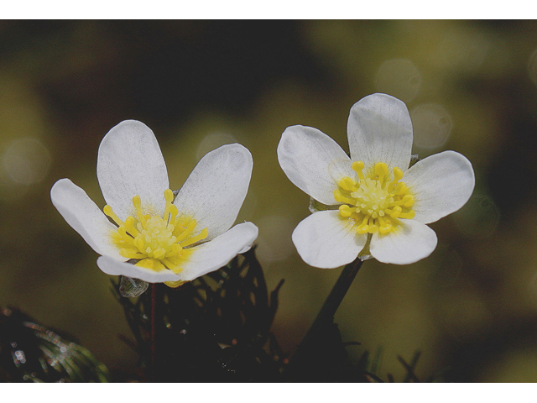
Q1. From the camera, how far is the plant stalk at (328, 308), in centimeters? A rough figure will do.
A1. 4

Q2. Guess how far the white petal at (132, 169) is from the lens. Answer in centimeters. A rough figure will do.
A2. 5

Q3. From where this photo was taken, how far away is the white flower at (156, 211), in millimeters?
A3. 50

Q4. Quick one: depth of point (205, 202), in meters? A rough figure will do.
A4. 0.05

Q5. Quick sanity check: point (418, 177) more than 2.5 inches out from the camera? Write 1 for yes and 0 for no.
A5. 0

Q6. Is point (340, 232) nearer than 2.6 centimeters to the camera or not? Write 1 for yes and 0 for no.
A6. 0

